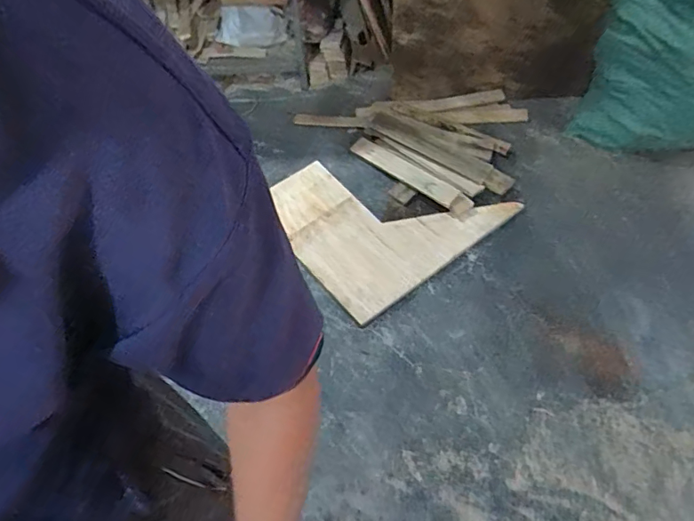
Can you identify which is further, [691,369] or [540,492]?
[691,369]

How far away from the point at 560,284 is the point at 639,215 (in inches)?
13.54

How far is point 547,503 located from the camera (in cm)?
112.2

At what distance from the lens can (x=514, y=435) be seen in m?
1.194

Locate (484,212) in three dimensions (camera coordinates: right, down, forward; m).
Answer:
(0.413, -0.143, 1.498)

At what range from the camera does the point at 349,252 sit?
1506 millimetres

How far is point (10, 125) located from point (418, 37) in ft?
5.837

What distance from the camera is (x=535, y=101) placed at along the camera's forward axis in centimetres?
163.5

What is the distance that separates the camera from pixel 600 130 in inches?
60.42

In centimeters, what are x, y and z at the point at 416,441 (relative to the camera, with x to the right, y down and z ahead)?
(16.8, 43.8, 121.1)

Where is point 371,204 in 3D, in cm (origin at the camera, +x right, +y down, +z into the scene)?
(8.2, -18.2, 163.8)

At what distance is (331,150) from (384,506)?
3.691 feet

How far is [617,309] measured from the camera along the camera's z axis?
135.7 centimetres

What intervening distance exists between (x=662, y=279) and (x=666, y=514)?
612mm

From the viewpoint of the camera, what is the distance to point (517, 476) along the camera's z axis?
1.150 m

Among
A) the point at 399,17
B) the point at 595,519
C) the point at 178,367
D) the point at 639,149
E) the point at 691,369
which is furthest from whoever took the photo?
the point at 399,17

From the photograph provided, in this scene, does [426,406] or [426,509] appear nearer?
[426,509]

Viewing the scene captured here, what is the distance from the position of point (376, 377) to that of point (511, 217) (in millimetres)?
631

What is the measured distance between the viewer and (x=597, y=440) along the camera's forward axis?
1.179m

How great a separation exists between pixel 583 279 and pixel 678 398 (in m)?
0.372

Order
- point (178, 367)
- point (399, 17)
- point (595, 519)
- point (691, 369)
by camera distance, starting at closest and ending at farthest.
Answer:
point (178, 367)
point (595, 519)
point (691, 369)
point (399, 17)

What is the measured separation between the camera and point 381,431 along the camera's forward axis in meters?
1.229

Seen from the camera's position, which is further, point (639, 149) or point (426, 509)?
point (639, 149)
